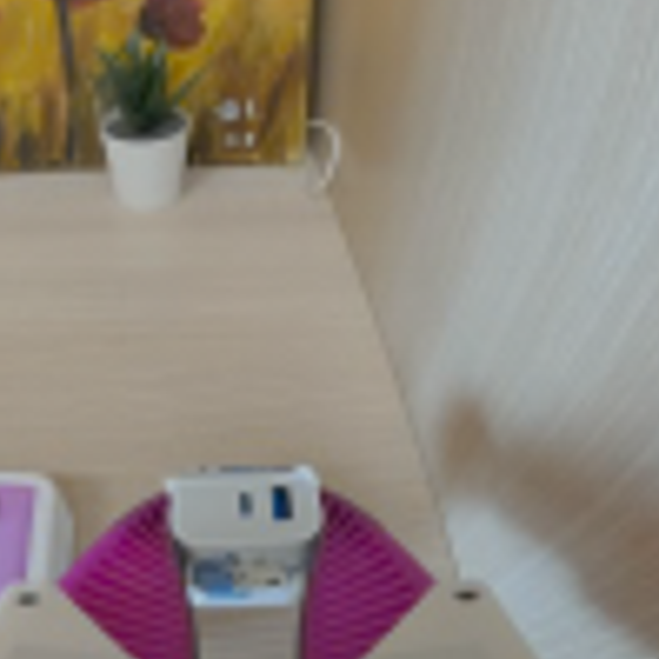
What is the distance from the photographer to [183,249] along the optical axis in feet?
1.146

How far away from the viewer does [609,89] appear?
129 millimetres

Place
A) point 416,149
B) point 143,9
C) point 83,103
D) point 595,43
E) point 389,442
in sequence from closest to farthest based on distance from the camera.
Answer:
point 595,43 < point 416,149 < point 389,442 < point 143,9 < point 83,103

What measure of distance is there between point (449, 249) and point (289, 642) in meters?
0.170

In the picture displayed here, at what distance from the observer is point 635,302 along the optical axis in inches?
5.16

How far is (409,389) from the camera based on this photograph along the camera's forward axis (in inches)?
11.29

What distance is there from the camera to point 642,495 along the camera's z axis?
5.05 inches

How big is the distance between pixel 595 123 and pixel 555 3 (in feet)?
0.127

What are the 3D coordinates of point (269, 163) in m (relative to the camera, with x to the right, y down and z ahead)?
(-0.043, -0.123, 0.417)

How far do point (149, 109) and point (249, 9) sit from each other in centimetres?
9.8

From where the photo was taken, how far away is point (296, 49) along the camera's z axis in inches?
14.45

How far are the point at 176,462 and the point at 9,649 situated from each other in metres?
0.177

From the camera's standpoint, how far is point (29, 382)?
0.265 m

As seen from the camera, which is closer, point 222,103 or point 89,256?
point 89,256

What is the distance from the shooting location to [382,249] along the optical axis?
310 mm

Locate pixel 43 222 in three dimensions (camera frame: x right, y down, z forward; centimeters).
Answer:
(-18.7, -6.8, 34.7)

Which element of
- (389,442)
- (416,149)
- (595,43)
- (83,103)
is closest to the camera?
(595,43)

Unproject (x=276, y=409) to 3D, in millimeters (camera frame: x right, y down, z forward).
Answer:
(-25, 39, 281)

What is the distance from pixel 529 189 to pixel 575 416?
0.070 metres

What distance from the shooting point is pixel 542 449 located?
0.175 m

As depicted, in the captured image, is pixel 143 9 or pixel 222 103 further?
pixel 222 103

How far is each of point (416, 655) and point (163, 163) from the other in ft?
1.064

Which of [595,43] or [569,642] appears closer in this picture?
[595,43]
